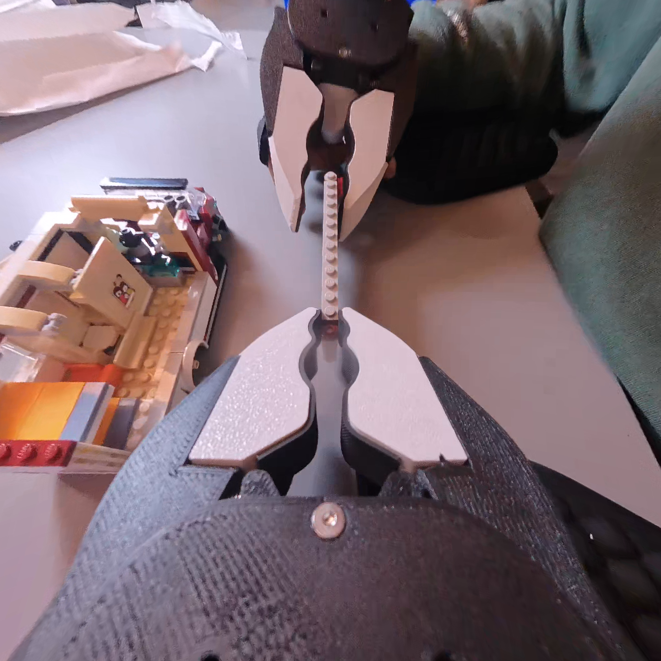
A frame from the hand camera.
Depth-wise, of the spot at (229, 226) and the studded brick panel located at (329, 247), the nearer is the studded brick panel located at (329, 247).
Depth-wise, of the spot at (404, 5) and the spot at (608, 471), the nearer is the spot at (608, 471).
Depth-wise, of the spot at (338, 375) and the tabletop located at (447, 286), the nearer is the spot at (338, 375).
Depth-wise, of the spot at (565, 257) and the spot at (52, 463), the nearer is the spot at (52, 463).
From the lens, the spot at (641, 322) is about 0.155 m away.
Taking depth into account, the studded brick panel located at (329, 247) and the tabletop located at (447, 286) are 0.103 m apart.
